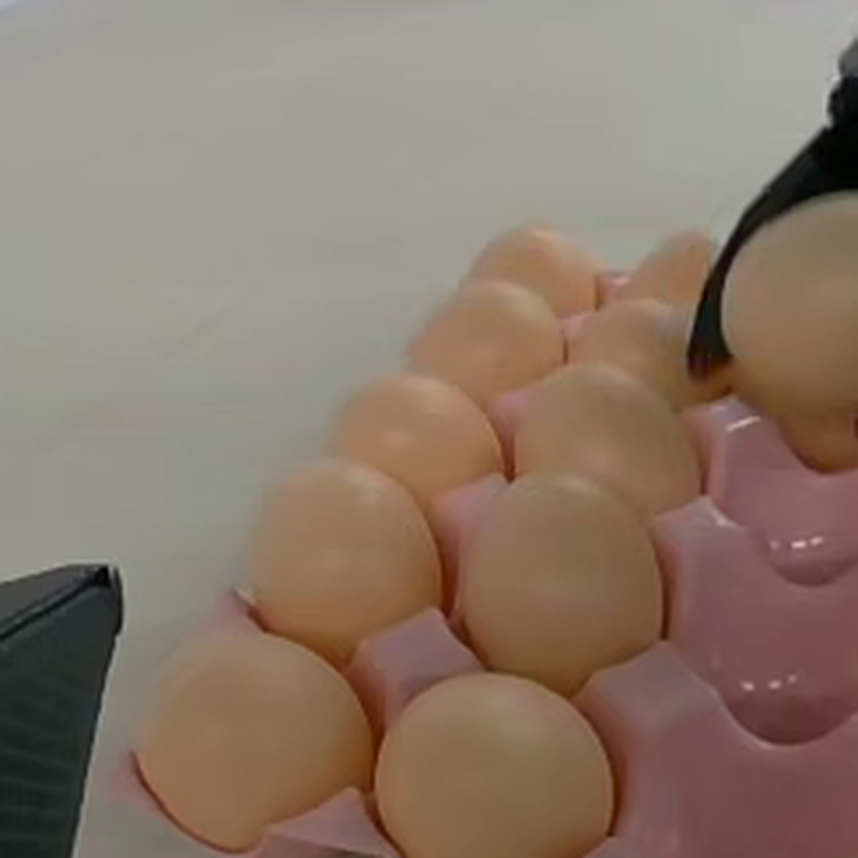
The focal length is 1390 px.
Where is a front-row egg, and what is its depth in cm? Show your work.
Position in the image: (257, 733)
Opposite edges: (148, 785), (342, 679)
Size in pixels = √((342 - 148)² + (785 - 679)²) = 221 px
Physical size ≈ 3.7 cm
Depth = focal length · physical size / size in pixels = 1390 · 3.7 / 221 = 23.3 cm
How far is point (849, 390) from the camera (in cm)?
26.9
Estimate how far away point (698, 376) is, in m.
0.30
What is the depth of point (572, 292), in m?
0.36
